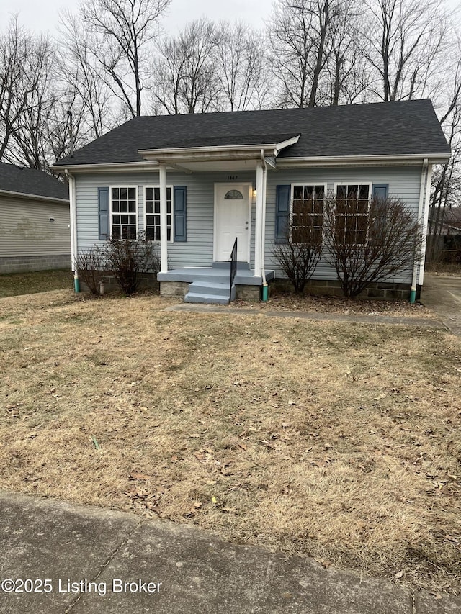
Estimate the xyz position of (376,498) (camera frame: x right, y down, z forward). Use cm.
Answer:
(85, 111, 246)

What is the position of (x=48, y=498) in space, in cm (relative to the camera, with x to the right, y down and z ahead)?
(-106, 112, 246)

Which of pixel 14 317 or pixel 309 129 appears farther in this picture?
pixel 309 129

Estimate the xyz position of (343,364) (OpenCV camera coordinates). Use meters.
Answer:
(1.32, 0.67, 4.92)

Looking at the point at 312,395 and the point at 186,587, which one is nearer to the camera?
the point at 186,587

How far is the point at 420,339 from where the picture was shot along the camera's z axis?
6035 millimetres

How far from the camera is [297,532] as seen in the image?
85.3 inches

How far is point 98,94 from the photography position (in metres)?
25.6

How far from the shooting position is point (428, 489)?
8.42 feet

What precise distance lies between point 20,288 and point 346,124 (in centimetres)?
1001

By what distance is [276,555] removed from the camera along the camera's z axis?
2014 mm

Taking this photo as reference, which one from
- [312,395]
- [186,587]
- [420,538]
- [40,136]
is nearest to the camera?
[186,587]

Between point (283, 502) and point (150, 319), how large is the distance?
16.7 ft

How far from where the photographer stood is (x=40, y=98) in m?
24.4

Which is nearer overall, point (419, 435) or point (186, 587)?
point (186, 587)

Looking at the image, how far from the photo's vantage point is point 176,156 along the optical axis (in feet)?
28.7

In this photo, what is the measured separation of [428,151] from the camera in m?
8.49

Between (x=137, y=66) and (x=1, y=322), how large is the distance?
2096 cm

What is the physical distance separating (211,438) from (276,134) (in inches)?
341

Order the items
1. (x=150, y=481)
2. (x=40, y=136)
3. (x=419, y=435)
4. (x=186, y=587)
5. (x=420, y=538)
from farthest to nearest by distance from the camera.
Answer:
(x=40, y=136), (x=419, y=435), (x=150, y=481), (x=420, y=538), (x=186, y=587)

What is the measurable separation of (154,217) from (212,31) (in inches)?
807

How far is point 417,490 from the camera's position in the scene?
255cm

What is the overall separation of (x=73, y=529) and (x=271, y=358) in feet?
10.7
